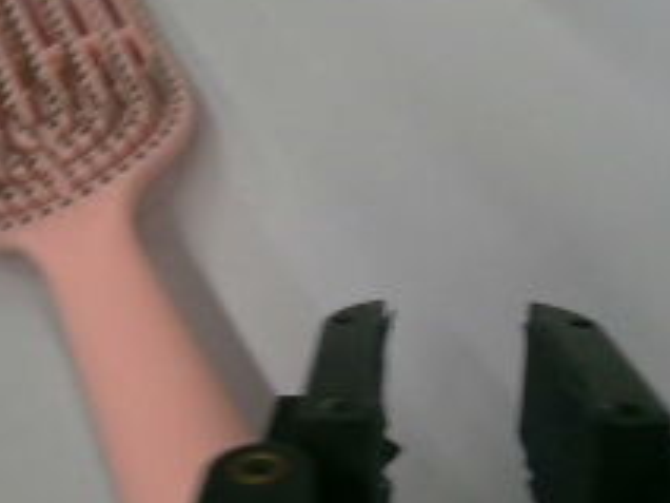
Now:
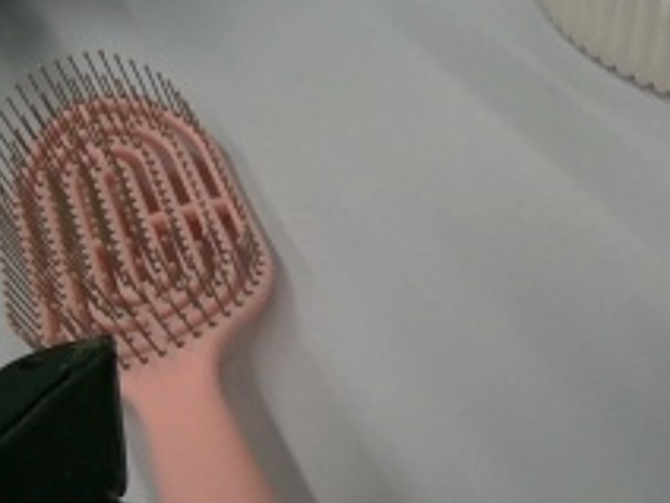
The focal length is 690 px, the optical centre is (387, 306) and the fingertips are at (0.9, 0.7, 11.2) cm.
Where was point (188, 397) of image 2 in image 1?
[99, 249]
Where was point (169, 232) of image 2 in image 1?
[66, 69]
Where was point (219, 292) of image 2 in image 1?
[129, 133]
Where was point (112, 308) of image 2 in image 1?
[5, 156]
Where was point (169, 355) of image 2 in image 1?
[74, 205]
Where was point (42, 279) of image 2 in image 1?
out of view
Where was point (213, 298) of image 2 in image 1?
[123, 140]
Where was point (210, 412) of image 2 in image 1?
[125, 265]
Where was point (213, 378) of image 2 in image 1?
[127, 227]
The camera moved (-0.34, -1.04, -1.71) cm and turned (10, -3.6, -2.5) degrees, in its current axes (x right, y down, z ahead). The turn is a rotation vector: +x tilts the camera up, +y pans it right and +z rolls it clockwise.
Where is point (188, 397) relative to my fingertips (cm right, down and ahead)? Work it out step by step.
In image 1: (99, 249)
Lens distortion: small
Corrected for the turn = (99, 249) rotated by (-10, 3.6, 2.5) degrees = (149, 358)
Parallax in x = 149 - 188 = -39 px
Pixels from centre = 149 - 387 = -238 px
Depth = (focal length · move right - pixels from centre · move ahead) / parallax = (690 · (-0.34) - (-238) · (-1.71)) / (-39) = (-234.6 - 406.98) / (-39) = -641.58 / (-39) = 16.5 cm
Right of the camera = (x - centre x) · depth / focal length = (188 - 387) · 16.5 / 690 = -4.8 cm
Down from the camera = (y - centre y) · depth / focal length = (397 - 306) · 16.5 / 690 = 2.2 cm
From the fingertips = (right, down, depth) - fingertips = (-4.8, 2.2, 16.5) - (0.9, 0.7, 11.2) = (-5.7, 1.5, 5.3) cm
If I closed now, would that point be between the fingertips? no
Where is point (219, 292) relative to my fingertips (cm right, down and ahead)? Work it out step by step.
In image 1: (129, 133)
Lens distortion: small
Corrected for the turn = (129, 133) rotated by (-10, 3.6, 2.5) degrees = (189, 250)
Parallax in y = 250 - 292 = -42 px
Pixels from centre = 250 - 306 = -56 px
Depth = (focal length · move down - pixels from centre · move ahead) / parallax = (690 · (-1.04) - (-56) · (-1.71)) / (-42) = (-717.6 - 95.76) / (-42) = -813.36 / (-42) = 19.4 cm
Right of the camera = (x - centre x) · depth / focal length = (219 - 387) · 19.4 / 690 = -4.7 cm
Down from the camera = (y - centre y) · depth / focal length = (292 - 306) · 19.4 / 690 = -0.4 cm
From the fingertips = (right, down, depth) - fingertips = (-4.7, -0.4, 19.4) - (0.9, 0.7, 11.2) = (-5.6, -1.1, 8.2) cm
If I closed now, would that point be between the fingertips? no
